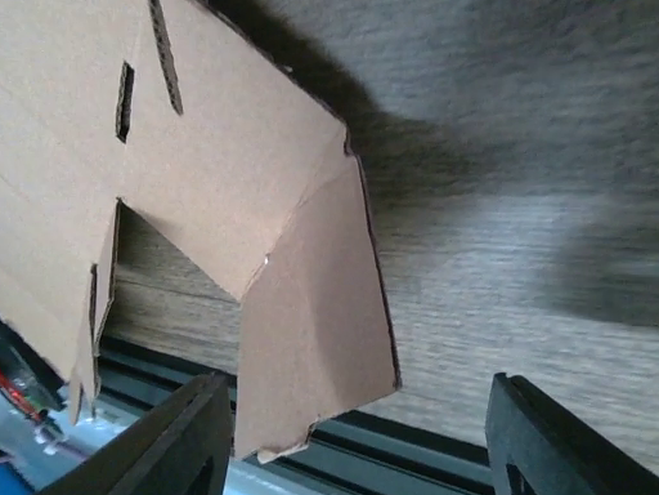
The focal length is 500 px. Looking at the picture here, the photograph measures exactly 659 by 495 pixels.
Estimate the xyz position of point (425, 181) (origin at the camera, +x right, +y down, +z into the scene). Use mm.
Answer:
(20, -14, 105)

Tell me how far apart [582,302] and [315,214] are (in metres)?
0.061

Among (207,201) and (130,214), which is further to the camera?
(130,214)

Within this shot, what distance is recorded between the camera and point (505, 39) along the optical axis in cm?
8.1

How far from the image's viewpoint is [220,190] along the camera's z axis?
142mm

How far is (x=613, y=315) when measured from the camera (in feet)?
0.328

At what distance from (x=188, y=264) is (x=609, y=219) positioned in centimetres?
13.4

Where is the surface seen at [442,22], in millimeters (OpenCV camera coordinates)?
(20, -39, 85)

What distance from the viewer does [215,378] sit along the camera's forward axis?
0.092 m

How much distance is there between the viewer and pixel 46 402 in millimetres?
359

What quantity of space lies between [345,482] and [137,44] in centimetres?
17.6

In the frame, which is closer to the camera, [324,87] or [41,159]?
[324,87]

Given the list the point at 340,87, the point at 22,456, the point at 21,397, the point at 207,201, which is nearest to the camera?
the point at 340,87

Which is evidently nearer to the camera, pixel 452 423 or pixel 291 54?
pixel 291 54

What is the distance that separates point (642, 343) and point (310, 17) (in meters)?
0.094

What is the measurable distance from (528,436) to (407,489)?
0.120 meters

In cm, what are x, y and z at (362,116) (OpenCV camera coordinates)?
(0.7, -2.8, 10.4)

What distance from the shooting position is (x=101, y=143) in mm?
162

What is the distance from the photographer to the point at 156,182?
15.6 centimetres

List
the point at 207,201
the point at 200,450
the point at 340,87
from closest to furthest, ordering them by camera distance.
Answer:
the point at 200,450, the point at 340,87, the point at 207,201

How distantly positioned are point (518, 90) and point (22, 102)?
0.164m

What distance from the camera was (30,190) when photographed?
0.208 meters

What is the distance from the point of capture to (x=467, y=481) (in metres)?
0.161
